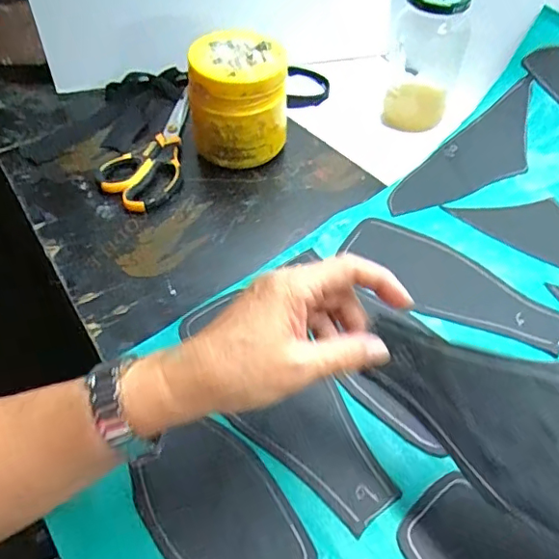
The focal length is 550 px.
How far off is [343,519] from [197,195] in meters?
0.329

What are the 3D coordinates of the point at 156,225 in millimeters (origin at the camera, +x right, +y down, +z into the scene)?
(-117, -52, 525)

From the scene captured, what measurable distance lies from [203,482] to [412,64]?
1.502 ft

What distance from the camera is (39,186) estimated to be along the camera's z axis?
1.903ft

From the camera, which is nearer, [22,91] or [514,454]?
[514,454]

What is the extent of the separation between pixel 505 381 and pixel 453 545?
0.369ft

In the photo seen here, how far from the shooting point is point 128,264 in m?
0.491

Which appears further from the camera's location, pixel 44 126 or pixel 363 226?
pixel 44 126

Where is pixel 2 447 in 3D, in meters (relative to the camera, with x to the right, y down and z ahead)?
(-0.152, 0.092, 0.304)

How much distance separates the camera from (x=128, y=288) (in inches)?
18.56

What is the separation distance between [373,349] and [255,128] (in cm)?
27.6

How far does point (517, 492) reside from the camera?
29.8 centimetres

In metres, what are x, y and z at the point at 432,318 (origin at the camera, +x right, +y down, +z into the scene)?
(0.123, 0.031, 0.444)

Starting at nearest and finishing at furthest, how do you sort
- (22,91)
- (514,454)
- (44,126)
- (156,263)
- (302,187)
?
(514,454) < (156,263) < (302,187) < (44,126) < (22,91)

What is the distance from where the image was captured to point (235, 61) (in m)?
0.479

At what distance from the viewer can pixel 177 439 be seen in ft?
1.216

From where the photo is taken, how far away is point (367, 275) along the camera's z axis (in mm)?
318

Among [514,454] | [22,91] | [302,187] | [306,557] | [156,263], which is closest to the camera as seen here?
[514,454]

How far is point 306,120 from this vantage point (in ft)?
2.039

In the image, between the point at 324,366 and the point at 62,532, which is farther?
the point at 62,532

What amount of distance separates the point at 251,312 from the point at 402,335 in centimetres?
9.2

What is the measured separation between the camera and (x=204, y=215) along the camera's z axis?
52.8 centimetres

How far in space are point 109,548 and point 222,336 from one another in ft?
0.508
